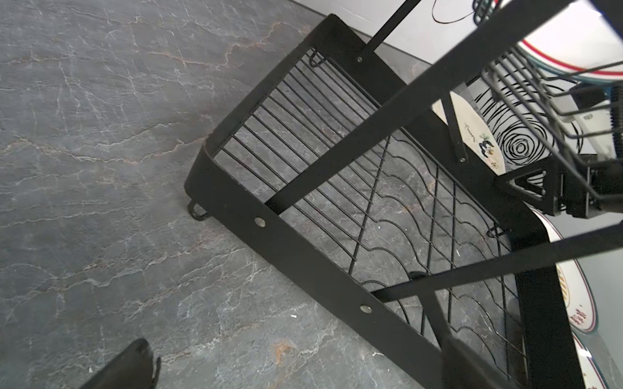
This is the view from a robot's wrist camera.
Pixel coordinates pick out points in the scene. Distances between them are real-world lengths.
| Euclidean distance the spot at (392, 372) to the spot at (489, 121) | 68.8 centimeters |
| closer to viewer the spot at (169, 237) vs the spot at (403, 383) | the spot at (169, 237) |
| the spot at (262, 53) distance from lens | 36.9 centimeters |
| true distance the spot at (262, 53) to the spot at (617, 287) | 72.9 centimeters |
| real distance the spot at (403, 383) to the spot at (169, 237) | 23.6 centimeters |
